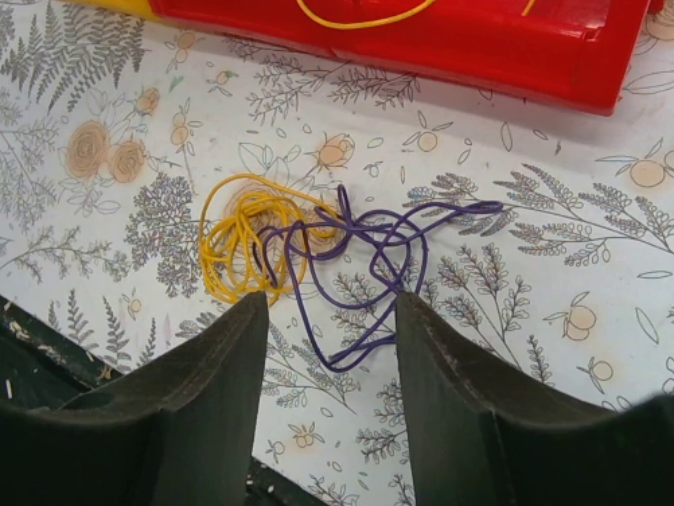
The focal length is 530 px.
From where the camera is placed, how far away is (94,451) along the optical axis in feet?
0.151

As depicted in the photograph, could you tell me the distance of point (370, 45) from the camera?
0.719 ft

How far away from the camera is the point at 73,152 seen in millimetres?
348

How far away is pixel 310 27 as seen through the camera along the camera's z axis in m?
0.230

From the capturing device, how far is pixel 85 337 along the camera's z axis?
318 millimetres

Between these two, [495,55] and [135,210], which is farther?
[135,210]

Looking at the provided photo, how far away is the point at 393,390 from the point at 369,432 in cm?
2.2

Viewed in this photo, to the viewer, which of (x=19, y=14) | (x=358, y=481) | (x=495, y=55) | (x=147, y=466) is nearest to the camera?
(x=147, y=466)

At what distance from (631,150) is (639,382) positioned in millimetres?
87

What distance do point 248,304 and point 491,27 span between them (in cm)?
13.4

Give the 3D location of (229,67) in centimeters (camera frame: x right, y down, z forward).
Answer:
(-6.2, -10.6, 29.9)

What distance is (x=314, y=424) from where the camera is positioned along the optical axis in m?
0.244

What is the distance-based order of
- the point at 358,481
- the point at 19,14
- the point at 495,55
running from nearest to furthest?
1. the point at 495,55
2. the point at 358,481
3. the point at 19,14

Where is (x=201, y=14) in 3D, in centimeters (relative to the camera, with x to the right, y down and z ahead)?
(-7.0, -12.4, 26.9)

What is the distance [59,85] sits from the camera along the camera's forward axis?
1.201 feet

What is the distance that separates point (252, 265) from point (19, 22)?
0.306 m

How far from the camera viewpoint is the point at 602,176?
0.205 meters

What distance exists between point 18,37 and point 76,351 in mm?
253

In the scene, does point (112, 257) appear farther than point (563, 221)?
Yes

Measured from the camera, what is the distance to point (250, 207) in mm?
275

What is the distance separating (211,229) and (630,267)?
0.200 m

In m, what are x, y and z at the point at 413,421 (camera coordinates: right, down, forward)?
(0.017, 0.037, 0.117)

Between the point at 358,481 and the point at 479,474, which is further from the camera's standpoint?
the point at 358,481
